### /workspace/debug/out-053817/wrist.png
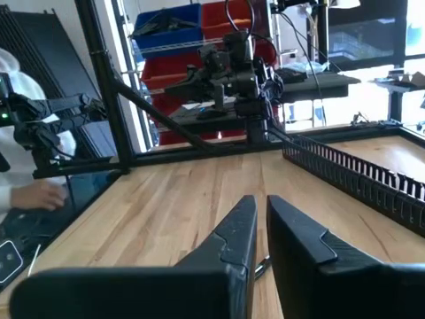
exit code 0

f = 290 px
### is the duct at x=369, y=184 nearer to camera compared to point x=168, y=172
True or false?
true

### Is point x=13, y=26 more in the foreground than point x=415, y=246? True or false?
false

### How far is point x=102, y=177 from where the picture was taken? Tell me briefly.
814 millimetres from the camera.

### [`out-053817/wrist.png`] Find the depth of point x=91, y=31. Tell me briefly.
Somewhere near 692 millimetres.

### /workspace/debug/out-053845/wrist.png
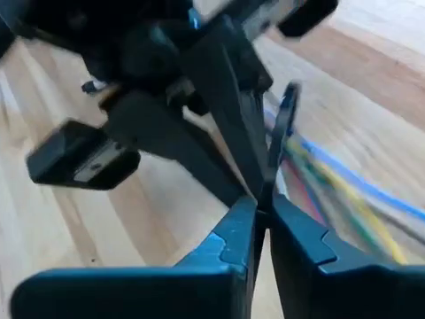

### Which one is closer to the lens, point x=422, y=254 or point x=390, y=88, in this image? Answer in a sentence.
Pretty sure it's point x=422, y=254.

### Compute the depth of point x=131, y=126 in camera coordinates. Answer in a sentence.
It's roughly 130 millimetres from the lens.

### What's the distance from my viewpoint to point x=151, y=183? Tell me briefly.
Looks like 220 millimetres.

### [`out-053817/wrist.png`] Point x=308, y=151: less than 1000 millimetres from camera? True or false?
true

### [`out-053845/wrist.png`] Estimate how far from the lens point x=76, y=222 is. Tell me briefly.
245 millimetres from the camera.

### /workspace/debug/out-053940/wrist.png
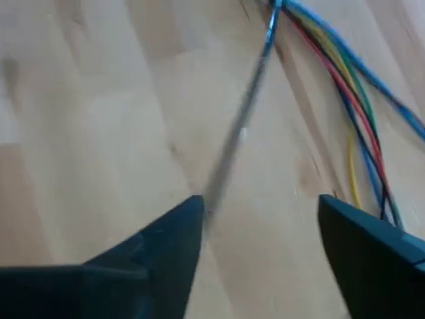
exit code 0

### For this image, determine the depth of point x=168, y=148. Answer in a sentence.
The camera is 185 millimetres from point x=168, y=148.

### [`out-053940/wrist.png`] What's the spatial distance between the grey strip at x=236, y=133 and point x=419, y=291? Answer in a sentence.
I'd say 144 millimetres.

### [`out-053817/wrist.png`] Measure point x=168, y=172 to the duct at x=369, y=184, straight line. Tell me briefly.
Straight line: 460 millimetres.

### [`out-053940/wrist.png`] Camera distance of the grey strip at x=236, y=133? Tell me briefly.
Roughly 188 millimetres from the viewpoint.

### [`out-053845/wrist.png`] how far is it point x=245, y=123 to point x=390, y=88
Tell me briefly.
Best guess: 100 millimetres.

